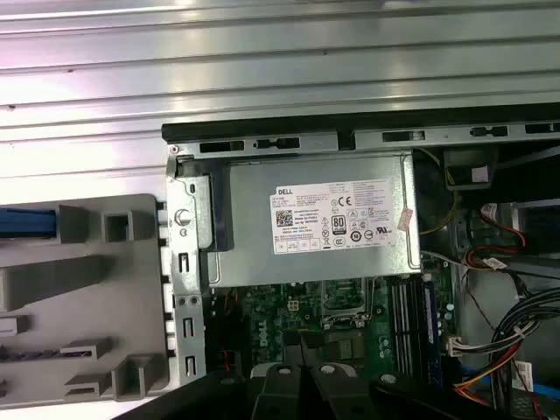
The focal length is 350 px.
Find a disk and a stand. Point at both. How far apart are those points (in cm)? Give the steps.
Disk: at (26, 222), depth ~ 29.2 cm
Stand: at (87, 290), depth ~ 36.2 cm
Gap in the image plane ~ 7.4 cm
Depth gap = 36.2 - 29.2 = 7.0 cm
Straight-line distance = sqrt(gap in the image plane**2 + depth gap**2) = sqrt(7.4**2 + 7.0**2) = 10.2 cm
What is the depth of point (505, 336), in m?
0.31
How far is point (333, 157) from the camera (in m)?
0.22
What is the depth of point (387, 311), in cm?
35.9
